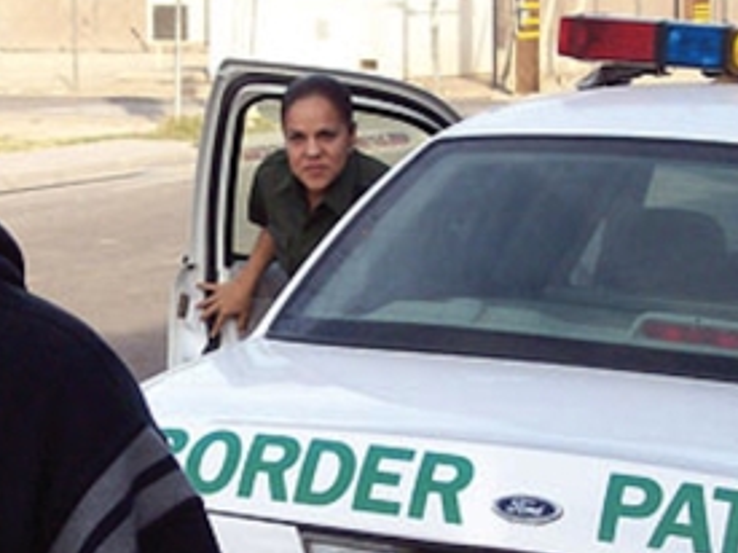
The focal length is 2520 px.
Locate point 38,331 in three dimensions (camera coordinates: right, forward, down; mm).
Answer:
(-265, 2015, 44)

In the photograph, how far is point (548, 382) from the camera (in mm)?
4372

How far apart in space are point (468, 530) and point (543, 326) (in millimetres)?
939

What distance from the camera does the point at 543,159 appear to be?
5.14 meters

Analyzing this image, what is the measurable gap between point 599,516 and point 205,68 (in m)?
43.1

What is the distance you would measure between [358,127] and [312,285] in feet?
10.3

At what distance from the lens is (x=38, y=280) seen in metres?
15.1

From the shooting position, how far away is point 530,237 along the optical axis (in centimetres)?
498

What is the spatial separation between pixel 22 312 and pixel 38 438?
0.13 m

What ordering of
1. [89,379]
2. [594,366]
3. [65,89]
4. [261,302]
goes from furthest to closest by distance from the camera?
[65,89] → [261,302] → [594,366] → [89,379]

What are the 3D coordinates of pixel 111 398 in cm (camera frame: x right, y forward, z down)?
(-21, 200, 10)

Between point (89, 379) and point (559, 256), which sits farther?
point (559, 256)

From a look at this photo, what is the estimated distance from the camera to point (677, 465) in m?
3.87

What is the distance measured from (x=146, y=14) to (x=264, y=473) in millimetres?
54308

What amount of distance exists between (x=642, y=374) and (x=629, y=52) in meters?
1.71

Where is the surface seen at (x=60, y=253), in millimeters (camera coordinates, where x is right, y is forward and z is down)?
(-2057, 16724, -154)

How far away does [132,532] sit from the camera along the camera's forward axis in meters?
1.96

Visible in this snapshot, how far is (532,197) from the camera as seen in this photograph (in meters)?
5.05

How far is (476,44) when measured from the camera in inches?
1844

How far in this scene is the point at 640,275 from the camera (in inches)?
193

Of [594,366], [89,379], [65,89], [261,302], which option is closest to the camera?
[89,379]

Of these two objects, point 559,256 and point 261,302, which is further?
point 261,302

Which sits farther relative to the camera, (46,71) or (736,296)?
(46,71)
